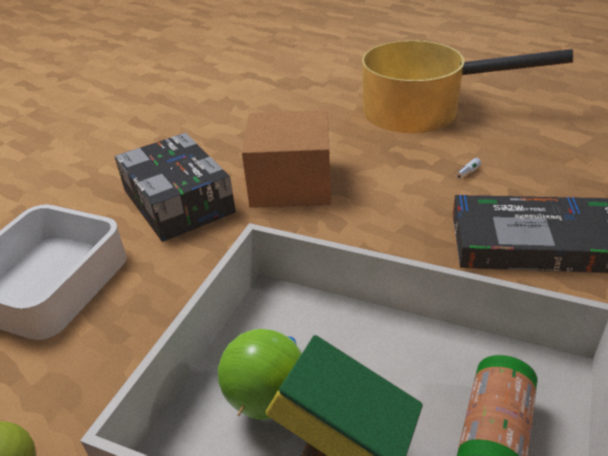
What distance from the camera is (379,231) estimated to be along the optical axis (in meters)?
0.785

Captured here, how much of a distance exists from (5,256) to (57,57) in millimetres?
733

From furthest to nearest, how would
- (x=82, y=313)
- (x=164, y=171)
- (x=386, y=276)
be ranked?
(x=164, y=171) > (x=82, y=313) > (x=386, y=276)

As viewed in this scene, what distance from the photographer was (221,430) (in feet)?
1.838

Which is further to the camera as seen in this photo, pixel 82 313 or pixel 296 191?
pixel 296 191

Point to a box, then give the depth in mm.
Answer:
(287, 159), 791 mm

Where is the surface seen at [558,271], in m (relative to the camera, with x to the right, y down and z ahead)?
(0.308, 0.052, 0.705)

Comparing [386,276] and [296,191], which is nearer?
[386,276]

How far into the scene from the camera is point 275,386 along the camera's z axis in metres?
0.507

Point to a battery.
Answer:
(467, 169)

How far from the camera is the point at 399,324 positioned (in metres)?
0.651

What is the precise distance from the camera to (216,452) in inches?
21.37

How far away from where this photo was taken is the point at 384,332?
2.108ft

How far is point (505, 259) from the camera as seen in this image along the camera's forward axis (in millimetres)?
703

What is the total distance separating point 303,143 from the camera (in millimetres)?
795

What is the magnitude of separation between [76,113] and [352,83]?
52.6 centimetres

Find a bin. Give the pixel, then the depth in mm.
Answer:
[36, 269], 759 mm

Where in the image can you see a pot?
[429, 95]

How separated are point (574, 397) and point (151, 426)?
0.408 metres

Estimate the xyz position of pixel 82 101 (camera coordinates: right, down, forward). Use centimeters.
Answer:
(-42.8, -24.5, 114.7)
